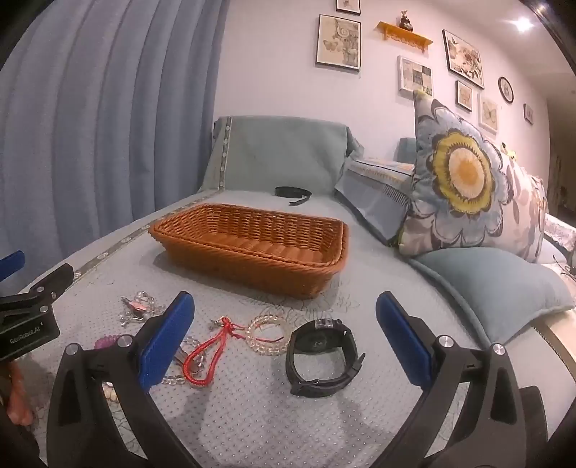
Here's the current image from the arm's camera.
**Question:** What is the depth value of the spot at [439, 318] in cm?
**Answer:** 26.7 cm

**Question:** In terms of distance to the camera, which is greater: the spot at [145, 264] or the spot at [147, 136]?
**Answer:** The spot at [147, 136]

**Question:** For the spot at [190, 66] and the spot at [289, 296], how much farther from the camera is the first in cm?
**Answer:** 42.4 cm

